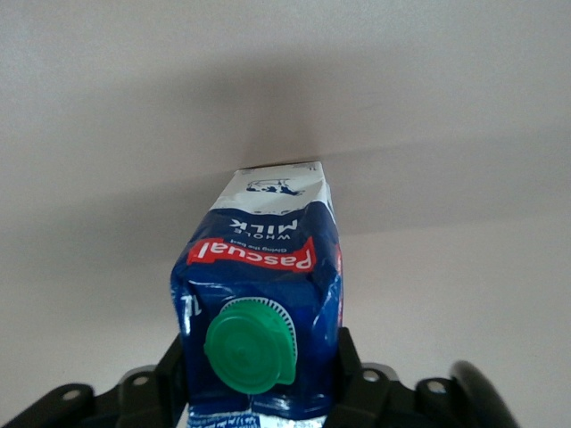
* **depth at the green cap:** 0.124 m
* **the green cap grip opening:** 0.034 m
